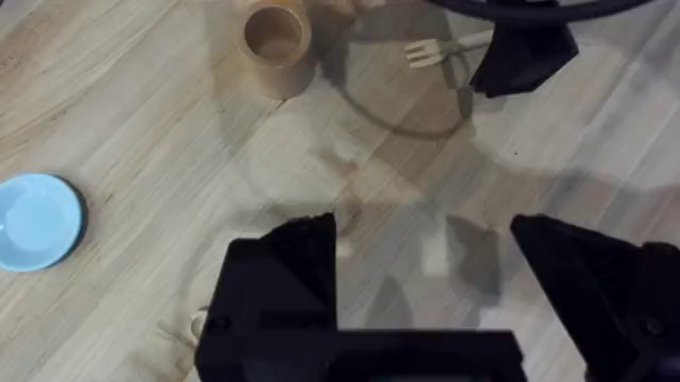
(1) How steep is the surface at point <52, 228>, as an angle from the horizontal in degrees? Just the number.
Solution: 4
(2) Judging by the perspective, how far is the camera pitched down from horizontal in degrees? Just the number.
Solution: 80
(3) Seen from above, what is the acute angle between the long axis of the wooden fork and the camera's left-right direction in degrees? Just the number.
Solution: 15
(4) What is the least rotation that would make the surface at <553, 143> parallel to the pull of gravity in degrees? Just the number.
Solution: 90
